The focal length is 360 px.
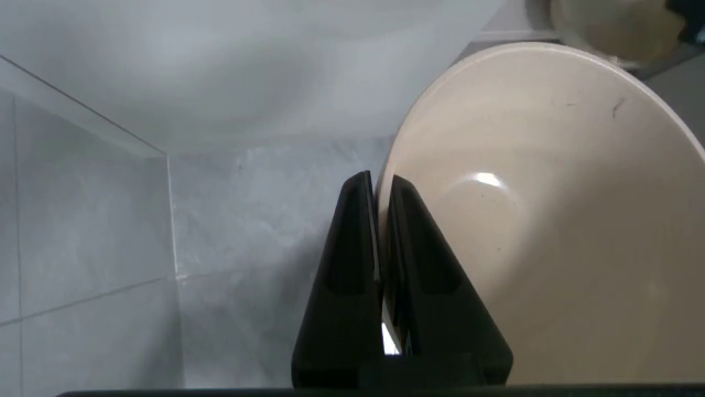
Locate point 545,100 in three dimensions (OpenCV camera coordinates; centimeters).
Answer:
(7.9, -4.2, 14.5)

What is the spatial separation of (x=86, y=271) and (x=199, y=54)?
0.30 metres

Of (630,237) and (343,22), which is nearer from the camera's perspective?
(630,237)

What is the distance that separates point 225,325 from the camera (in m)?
0.68

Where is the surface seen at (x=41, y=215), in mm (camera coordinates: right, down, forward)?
(-303, 12, 347)

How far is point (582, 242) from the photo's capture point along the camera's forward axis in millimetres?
160

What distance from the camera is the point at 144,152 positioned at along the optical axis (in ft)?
1.81

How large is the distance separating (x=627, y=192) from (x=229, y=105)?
1.228 ft

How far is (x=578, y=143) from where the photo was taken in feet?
0.50

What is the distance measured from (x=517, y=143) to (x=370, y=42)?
7.85 inches

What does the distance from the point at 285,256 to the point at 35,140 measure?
0.44 meters

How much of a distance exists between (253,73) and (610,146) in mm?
292

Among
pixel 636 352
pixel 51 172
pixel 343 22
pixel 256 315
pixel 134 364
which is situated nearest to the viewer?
pixel 636 352

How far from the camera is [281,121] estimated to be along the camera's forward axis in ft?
1.59

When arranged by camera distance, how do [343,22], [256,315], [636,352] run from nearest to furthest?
1. [636,352]
2. [343,22]
3. [256,315]

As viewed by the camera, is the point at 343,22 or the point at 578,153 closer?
the point at 578,153

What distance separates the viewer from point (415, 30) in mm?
307

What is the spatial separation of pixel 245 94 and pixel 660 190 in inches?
14.01

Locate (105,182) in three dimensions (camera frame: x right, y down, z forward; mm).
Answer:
(-322, -27, 466)

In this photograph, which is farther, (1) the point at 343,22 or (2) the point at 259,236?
(2) the point at 259,236

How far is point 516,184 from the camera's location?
0.550 feet

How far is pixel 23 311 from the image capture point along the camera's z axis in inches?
12.45

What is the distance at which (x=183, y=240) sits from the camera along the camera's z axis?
2.243 ft
